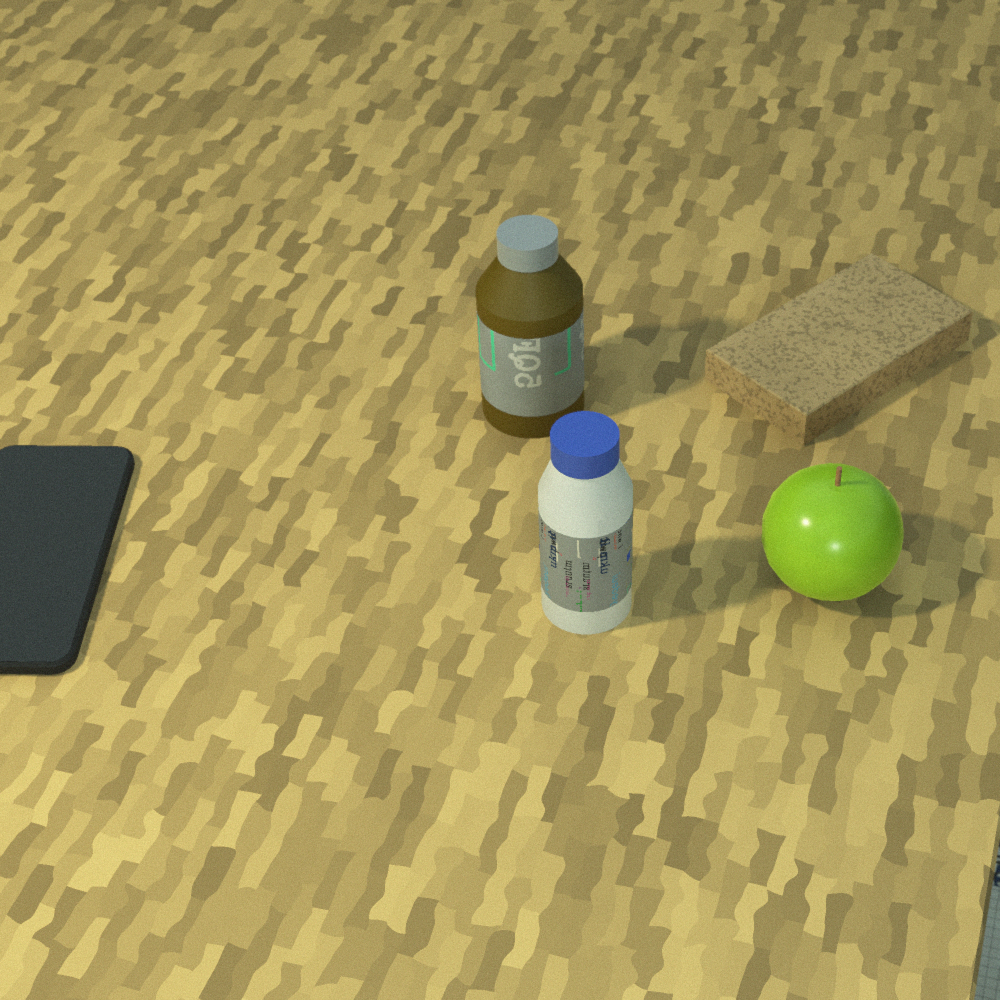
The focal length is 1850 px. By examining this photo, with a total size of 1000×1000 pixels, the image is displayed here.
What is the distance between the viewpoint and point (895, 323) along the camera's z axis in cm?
97.8

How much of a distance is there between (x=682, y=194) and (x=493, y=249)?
124 millimetres

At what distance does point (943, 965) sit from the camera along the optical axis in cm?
72.0

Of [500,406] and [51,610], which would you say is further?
[500,406]

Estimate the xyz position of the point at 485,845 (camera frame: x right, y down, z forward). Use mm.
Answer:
(-6, 144, 770)

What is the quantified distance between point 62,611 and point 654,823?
0.973 ft

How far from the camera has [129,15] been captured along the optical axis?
1299 mm

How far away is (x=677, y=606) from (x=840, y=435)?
0.148m

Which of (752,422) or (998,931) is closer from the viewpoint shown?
(752,422)

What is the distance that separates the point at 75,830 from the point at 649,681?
258 mm

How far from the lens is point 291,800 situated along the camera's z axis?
79.1cm

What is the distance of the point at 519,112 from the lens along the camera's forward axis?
1186mm

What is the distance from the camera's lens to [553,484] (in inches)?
31.72

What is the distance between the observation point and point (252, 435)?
0.965 m

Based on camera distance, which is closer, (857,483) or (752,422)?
(857,483)

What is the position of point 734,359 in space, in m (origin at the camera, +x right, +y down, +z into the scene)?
(0.122, -0.073, 0.962)

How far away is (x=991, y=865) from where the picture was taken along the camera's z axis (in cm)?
75.3
